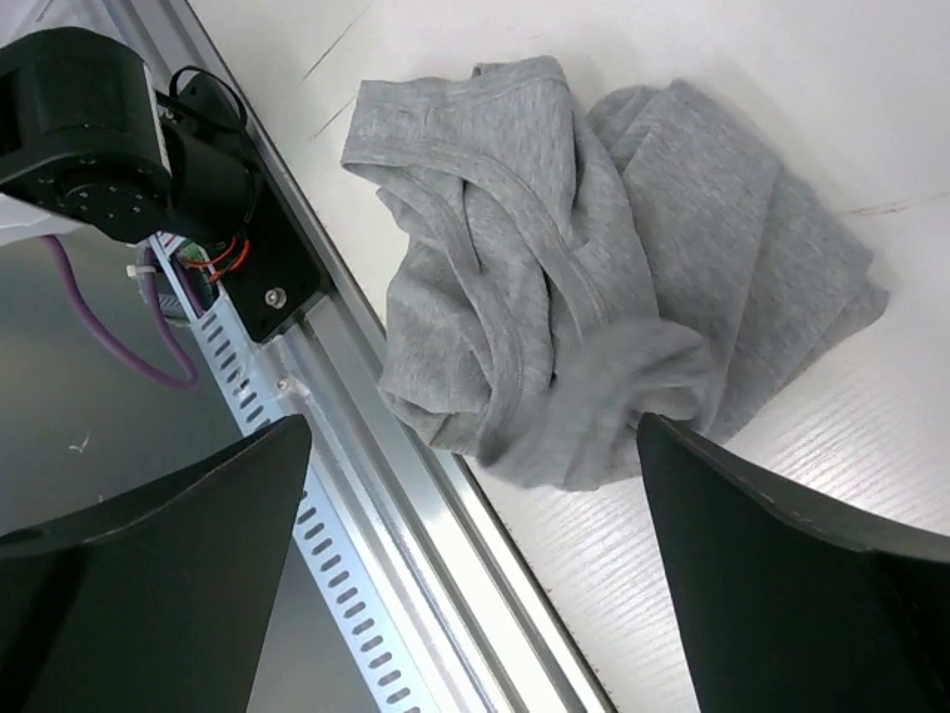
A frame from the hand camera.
To grab the slotted metal rail at pixel (x=403, y=520), do I steer left or right?
Answer: left
